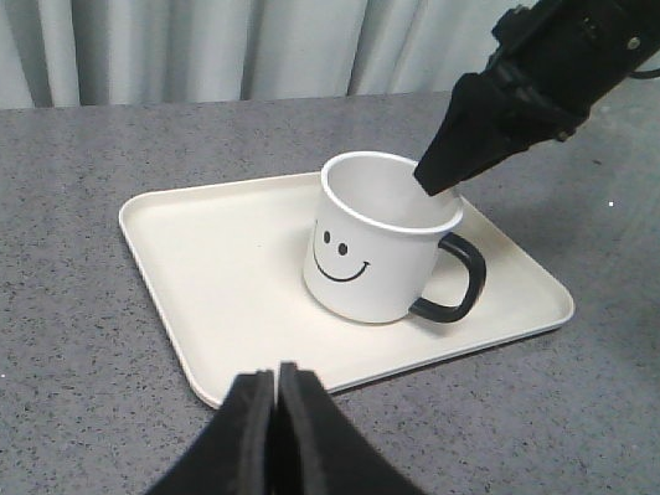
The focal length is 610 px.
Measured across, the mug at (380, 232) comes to 106 mm.
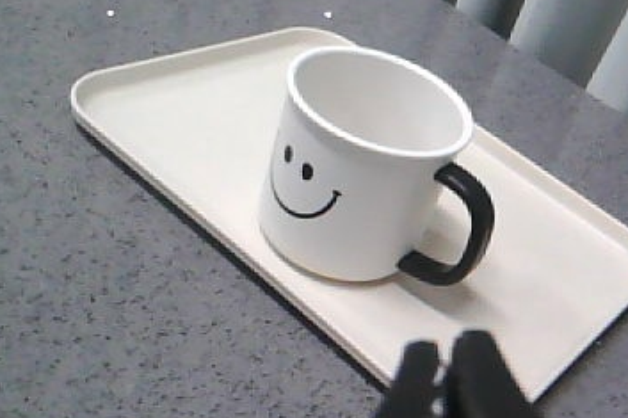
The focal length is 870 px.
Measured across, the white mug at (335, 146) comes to 103 mm.
